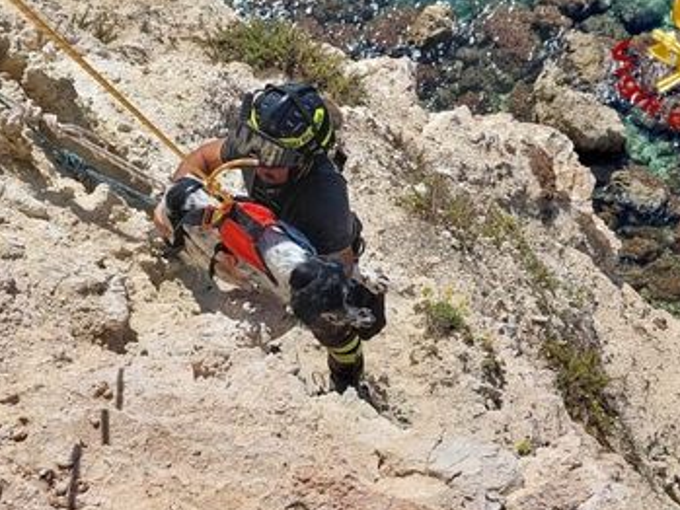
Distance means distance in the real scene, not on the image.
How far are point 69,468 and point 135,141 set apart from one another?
4.02 m

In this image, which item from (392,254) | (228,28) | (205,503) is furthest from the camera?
(228,28)

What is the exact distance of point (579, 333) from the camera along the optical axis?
935 cm

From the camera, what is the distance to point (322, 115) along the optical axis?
617 centimetres

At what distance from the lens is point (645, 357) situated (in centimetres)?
990

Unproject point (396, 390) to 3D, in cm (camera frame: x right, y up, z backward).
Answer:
(35, -85, -743)

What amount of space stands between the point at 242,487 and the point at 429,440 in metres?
0.84

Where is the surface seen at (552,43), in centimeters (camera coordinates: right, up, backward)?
(267, 267, -1500)

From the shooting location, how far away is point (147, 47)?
9.72 meters

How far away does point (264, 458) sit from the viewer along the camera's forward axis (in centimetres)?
467

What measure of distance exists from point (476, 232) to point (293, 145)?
3497mm

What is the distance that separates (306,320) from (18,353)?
54.9 inches

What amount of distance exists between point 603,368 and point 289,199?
12.1 ft

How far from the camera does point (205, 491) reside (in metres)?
4.52

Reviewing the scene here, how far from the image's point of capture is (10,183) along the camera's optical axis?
6844 millimetres

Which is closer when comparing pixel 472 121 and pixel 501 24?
pixel 472 121

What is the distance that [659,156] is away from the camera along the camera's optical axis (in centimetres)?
1435

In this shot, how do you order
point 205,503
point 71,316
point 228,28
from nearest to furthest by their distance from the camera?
point 205,503, point 71,316, point 228,28

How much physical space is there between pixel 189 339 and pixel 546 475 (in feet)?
5.64

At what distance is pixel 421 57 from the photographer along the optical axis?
14688 mm

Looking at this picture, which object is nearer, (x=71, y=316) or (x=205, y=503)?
(x=205, y=503)

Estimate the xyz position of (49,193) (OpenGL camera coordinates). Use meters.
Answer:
(-1.80, 0.38, -7.18)
